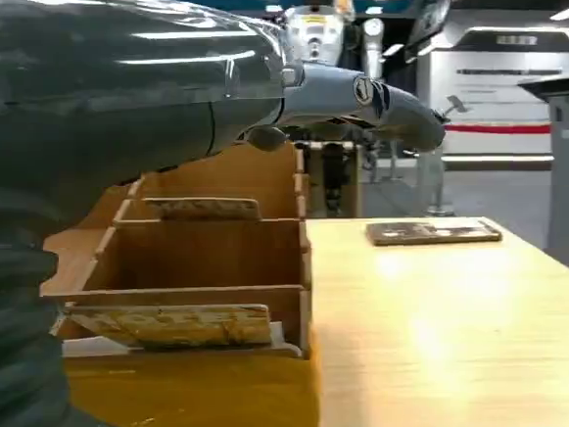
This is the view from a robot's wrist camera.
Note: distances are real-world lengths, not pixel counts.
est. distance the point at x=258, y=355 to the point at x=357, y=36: 208 centimeters.
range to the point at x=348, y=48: 200 centimeters.
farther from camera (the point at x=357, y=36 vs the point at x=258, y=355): The point at x=357, y=36.
